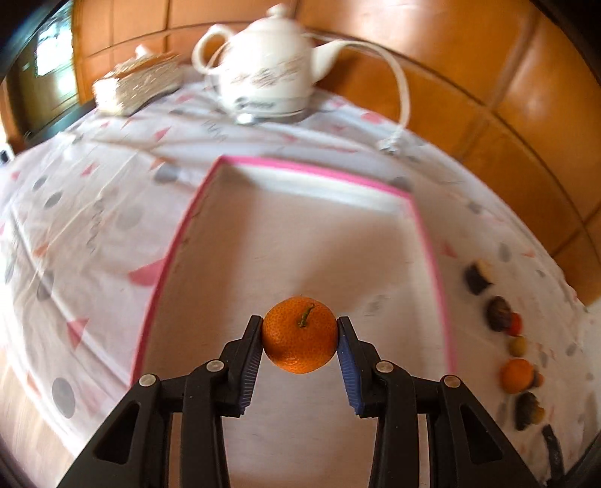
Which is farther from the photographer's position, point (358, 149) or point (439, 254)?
point (358, 149)

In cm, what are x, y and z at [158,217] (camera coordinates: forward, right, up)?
(17.4, -12.3, 3.9)

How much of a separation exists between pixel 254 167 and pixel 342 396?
19.4cm

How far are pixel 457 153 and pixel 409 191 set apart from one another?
0.217m

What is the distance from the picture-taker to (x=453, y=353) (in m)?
0.123

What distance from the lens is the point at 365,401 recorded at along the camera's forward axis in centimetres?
6.2

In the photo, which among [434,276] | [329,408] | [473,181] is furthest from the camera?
[473,181]

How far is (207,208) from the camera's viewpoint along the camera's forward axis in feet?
0.573

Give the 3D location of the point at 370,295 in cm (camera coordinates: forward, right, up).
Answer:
(16.8, 5.4, -2.6)

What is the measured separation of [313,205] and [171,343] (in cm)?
16.2

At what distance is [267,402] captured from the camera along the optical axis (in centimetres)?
11.6

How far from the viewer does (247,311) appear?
14.4 cm

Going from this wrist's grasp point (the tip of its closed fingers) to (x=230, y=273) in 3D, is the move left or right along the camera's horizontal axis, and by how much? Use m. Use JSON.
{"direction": "left", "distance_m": 0.047}

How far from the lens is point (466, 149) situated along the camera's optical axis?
12.12 inches

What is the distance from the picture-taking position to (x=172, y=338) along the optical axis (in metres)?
0.123

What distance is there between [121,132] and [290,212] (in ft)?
1.056

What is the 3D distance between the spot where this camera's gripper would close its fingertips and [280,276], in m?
0.042

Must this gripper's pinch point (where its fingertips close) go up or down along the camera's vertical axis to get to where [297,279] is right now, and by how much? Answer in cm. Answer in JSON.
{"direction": "up", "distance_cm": 2.2}

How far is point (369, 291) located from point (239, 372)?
124 mm

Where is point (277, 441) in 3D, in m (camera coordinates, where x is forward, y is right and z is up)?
(0.103, -0.012, -0.104)

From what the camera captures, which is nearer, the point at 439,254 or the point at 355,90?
the point at 439,254

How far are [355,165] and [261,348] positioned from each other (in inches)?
8.36

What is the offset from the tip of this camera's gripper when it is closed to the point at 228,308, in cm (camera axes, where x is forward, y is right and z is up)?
(1.2, -4.5, 0.4)

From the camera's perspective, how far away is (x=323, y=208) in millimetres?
207

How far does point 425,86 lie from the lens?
0.264m

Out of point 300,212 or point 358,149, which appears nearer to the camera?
point 300,212

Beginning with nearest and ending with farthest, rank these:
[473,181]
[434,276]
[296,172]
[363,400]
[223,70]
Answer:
[363,400]
[434,276]
[296,172]
[223,70]
[473,181]
